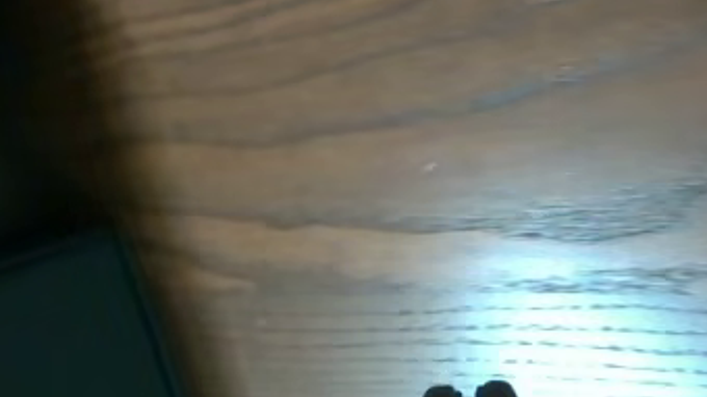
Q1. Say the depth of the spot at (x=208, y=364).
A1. I'd say 25.5 cm.

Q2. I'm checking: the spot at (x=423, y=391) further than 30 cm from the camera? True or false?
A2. False

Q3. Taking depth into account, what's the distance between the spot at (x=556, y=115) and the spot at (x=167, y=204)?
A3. 14.3 cm

